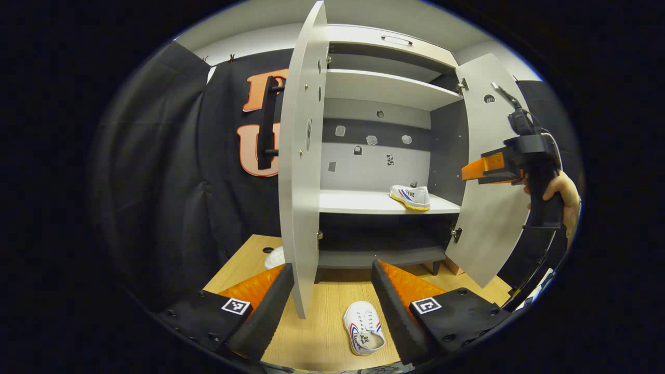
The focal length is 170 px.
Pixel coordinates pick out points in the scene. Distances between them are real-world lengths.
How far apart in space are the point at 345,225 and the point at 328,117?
0.508 metres

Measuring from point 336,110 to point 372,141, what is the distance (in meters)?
0.201

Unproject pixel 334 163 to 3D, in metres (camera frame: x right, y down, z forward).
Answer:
(0.012, -0.115, 0.667)

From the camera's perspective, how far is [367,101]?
58.8 centimetres

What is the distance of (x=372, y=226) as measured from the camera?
0.690 m

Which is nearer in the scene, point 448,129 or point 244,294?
point 244,294

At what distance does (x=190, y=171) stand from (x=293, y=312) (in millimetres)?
888

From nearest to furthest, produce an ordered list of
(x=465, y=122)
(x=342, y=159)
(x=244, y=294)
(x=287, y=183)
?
1. (x=244, y=294)
2. (x=287, y=183)
3. (x=465, y=122)
4. (x=342, y=159)

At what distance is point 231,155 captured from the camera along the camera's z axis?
2.505 ft

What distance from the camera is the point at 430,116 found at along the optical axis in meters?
0.597

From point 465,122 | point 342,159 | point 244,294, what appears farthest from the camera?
point 342,159

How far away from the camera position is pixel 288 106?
14.4 centimetres

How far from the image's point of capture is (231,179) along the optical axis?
0.790 meters

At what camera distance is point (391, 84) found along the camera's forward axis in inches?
16.40

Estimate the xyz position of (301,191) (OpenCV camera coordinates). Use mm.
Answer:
(-38, 4, 208)

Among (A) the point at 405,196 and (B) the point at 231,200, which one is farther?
(B) the point at 231,200

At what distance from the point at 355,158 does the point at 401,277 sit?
59.8cm

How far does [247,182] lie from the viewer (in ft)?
2.619

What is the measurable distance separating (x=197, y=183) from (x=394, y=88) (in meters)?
1.053

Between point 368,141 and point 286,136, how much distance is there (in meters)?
0.551

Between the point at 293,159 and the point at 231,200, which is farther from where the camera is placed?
the point at 231,200

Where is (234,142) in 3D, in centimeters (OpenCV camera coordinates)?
(-52.1, -28.2, 75.0)

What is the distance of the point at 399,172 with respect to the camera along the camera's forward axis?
0.677 metres
